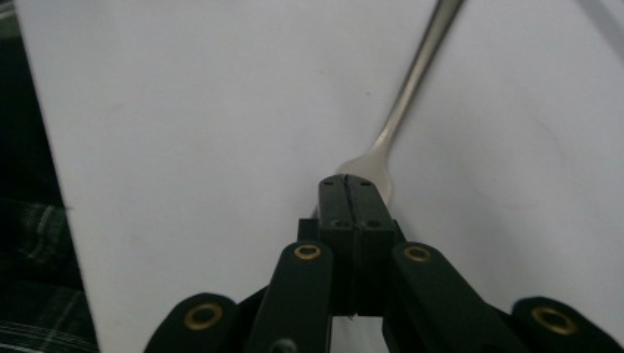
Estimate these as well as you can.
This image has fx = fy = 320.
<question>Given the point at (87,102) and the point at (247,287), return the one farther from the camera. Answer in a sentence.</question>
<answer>Looking at the point at (87,102) and the point at (247,287), the one further back is the point at (87,102).</answer>
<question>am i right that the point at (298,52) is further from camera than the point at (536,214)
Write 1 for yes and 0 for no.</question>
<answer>1</answer>
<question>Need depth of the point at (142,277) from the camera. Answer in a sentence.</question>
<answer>Measured from the camera, the point at (142,277) is 119 millimeters away.</answer>
